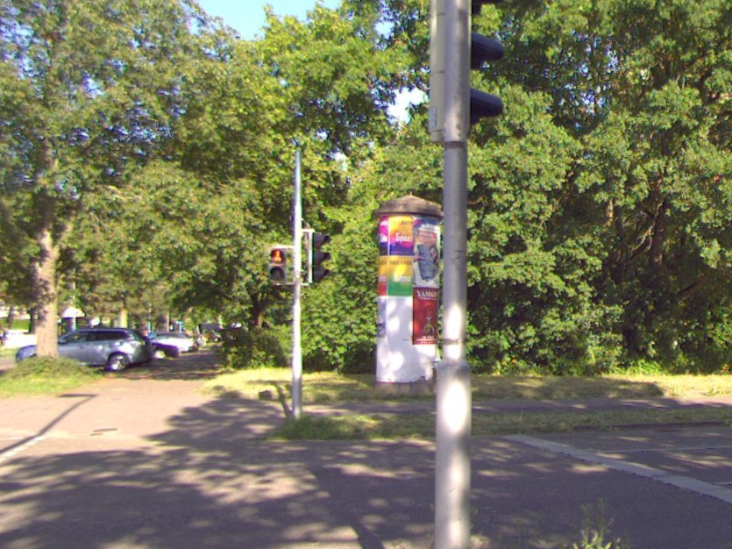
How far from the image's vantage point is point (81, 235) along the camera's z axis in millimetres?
21785

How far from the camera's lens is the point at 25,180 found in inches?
962

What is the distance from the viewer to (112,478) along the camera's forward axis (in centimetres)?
961

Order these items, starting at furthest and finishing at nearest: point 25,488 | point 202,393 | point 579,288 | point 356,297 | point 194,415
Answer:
point 356,297 → point 579,288 → point 202,393 → point 194,415 → point 25,488

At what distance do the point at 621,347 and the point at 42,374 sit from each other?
50.8 feet

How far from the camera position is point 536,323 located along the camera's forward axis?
2519cm

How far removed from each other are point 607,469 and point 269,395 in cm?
1043

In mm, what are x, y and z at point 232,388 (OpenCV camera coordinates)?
(-2753, 2371, 19653)

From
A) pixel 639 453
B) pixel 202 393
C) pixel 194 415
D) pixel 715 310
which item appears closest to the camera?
pixel 639 453

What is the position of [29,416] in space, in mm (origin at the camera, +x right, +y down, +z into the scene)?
(-5583, 2362, 16344)

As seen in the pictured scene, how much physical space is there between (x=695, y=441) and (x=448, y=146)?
9.05 m

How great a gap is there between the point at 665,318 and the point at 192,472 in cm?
1855

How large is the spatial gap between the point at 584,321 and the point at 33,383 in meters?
14.1

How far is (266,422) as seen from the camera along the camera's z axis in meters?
14.9

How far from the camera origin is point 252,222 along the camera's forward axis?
31.7 meters

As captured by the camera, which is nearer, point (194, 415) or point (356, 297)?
point (194, 415)

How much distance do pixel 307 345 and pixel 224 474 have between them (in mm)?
17484

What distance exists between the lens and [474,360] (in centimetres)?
2608

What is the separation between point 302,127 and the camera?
101 ft

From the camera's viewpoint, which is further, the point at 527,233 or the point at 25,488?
the point at 527,233

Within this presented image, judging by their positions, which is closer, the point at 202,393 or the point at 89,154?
the point at 202,393

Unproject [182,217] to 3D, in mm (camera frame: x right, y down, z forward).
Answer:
(-4075, -1246, 21622)

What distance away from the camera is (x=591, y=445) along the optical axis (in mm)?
11325
